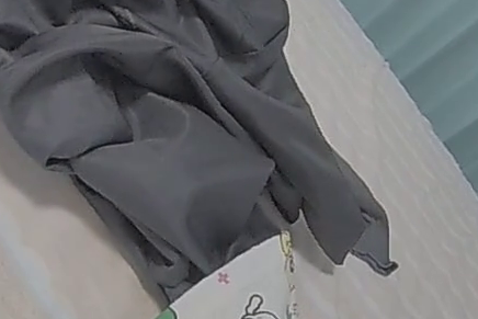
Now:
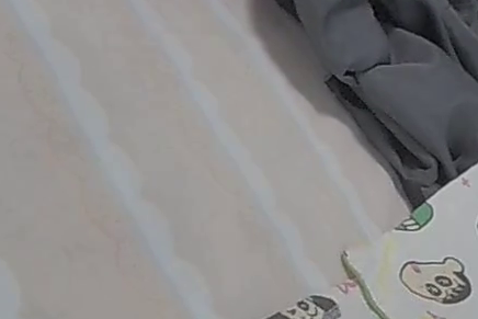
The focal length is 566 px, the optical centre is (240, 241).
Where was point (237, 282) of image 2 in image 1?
out of view
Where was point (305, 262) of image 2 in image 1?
out of view
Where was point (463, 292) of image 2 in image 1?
out of view
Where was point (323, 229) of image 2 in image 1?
out of view
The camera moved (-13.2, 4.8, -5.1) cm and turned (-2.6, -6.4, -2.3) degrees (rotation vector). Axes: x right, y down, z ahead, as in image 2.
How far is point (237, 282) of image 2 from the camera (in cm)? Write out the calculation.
Same point in image 1: out of view, so can't triangulate
Depth ≈ 25.3 cm
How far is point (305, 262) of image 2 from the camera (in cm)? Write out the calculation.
Same point in image 1: out of view, so can't triangulate
Depth ≈ 29.2 cm
